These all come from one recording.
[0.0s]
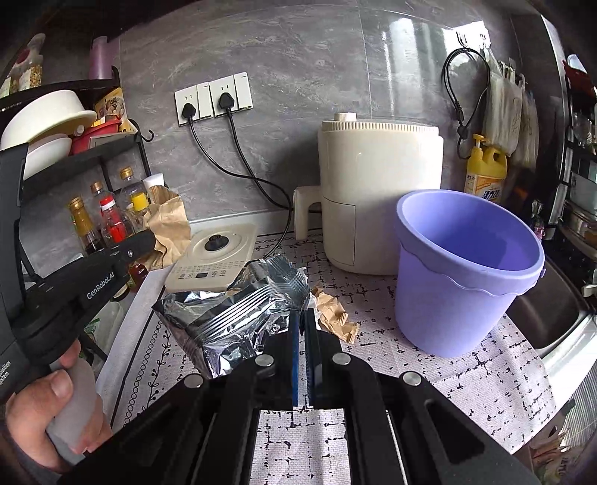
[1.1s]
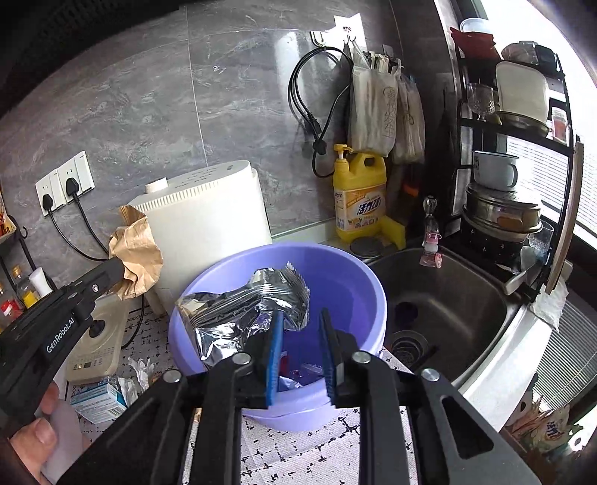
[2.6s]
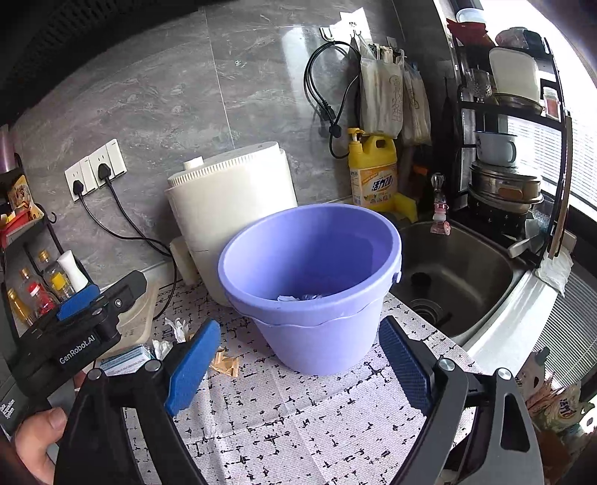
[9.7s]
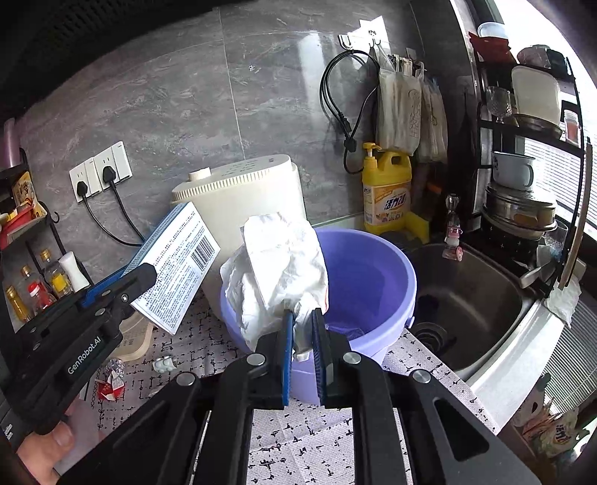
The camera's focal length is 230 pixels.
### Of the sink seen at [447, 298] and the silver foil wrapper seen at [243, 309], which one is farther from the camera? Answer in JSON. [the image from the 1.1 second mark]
{"value": "sink"}

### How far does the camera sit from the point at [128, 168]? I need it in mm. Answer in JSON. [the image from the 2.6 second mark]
{"value_mm": 390}

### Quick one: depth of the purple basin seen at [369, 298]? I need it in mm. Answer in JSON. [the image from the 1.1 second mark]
{"value_mm": 198}

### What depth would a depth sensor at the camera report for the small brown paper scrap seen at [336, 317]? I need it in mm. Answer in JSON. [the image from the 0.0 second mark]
{"value_mm": 299}

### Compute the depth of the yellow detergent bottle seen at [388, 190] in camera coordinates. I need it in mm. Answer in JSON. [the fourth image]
{"value_mm": 521}

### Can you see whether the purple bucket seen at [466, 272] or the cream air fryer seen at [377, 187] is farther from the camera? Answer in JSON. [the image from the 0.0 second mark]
{"value": "cream air fryer"}

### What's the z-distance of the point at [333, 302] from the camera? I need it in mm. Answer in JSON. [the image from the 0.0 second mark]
{"value_mm": 298}

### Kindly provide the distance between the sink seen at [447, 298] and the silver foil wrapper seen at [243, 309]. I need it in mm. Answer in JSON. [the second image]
{"value_mm": 563}

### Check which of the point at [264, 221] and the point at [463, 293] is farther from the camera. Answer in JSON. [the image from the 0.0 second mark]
{"value": "point at [264, 221]"}

